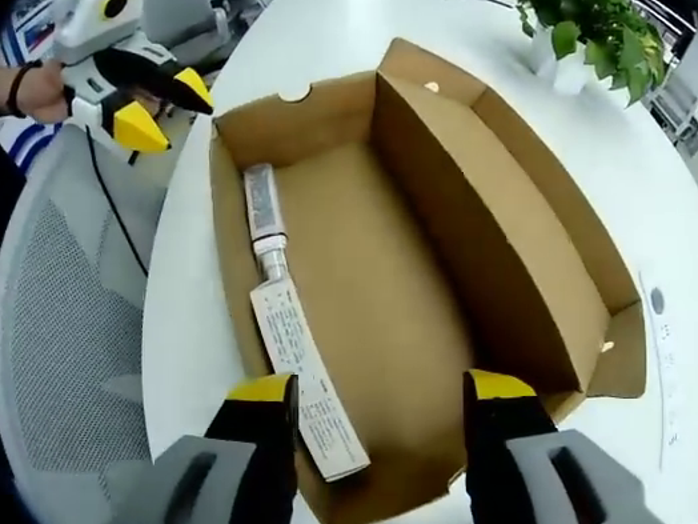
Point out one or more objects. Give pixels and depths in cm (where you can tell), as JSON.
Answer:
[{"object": "tabletop", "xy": [593, 124], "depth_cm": 32.0}, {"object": "shoe box", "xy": [404, 283], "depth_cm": 22.2}, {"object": "mesh office chair", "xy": [65, 324]}, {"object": "potted plant", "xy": [578, 11]}]

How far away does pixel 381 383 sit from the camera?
0.193 metres

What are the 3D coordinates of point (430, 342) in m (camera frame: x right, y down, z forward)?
(0.062, 0.062, 0.203)

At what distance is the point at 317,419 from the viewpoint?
0.132 meters

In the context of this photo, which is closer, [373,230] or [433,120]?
[433,120]

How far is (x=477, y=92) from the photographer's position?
0.264m

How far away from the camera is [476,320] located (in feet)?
0.655

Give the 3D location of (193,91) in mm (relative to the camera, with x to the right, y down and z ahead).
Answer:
(-123, -127, 161)

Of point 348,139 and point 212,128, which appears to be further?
point 348,139

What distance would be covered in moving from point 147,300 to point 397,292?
0.246m

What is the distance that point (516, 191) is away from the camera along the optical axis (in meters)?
0.195

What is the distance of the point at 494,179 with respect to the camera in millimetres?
182

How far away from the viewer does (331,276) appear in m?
0.227

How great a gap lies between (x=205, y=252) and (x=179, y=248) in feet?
0.120

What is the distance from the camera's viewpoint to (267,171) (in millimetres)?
242

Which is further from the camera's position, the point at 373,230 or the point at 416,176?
the point at 373,230

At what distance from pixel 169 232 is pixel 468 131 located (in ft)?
1.043

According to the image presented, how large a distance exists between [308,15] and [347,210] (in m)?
0.636
